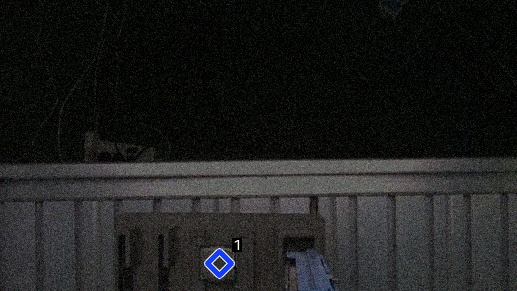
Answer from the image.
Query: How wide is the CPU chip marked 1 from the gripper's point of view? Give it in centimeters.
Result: About 3.5 centimeters
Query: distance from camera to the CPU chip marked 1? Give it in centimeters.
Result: About 34.8 centimeters
